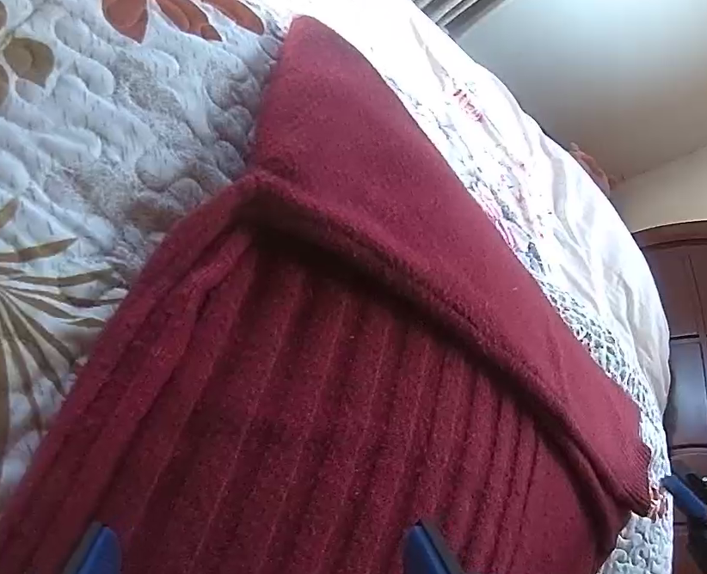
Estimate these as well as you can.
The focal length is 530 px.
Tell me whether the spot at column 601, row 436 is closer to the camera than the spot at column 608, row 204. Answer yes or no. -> Yes.
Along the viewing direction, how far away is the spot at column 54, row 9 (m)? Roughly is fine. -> 0.19 m, roughly.
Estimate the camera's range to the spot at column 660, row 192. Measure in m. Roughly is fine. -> Close to 1.83 m.
